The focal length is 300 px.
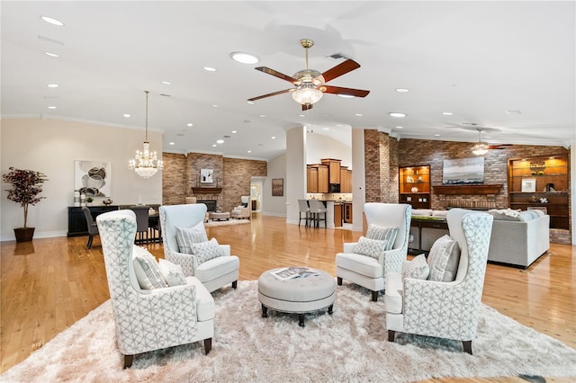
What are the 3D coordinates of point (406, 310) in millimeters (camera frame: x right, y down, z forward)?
(972, 979, 2436)

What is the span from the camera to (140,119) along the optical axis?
8.70 m

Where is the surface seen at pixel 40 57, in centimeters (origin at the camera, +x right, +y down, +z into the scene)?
(-363, -197, 434)

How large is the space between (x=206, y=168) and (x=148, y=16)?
12.3m

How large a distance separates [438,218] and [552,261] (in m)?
2.08

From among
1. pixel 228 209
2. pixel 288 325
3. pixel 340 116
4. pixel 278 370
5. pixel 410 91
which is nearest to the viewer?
pixel 278 370

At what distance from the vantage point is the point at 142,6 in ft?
8.92

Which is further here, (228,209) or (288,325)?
(228,209)

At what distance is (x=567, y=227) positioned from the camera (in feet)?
24.3

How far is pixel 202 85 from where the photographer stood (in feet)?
17.5

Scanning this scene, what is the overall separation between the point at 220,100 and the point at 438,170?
7.65m

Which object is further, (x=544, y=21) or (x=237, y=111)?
(x=237, y=111)

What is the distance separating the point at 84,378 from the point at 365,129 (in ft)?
28.1

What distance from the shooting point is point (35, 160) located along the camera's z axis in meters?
7.88

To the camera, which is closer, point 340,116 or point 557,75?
point 557,75

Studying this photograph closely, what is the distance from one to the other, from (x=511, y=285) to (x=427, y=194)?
675 centimetres

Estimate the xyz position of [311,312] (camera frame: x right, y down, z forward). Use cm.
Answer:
(24, 120, 293)

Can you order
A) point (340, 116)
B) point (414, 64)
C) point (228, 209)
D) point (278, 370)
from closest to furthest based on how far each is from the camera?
point (278, 370) → point (414, 64) → point (340, 116) → point (228, 209)

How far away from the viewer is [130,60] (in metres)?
4.23

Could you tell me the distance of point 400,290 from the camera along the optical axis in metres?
2.58

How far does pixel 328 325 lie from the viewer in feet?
9.18

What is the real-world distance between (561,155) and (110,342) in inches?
408

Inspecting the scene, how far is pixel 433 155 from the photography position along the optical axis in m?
10.2
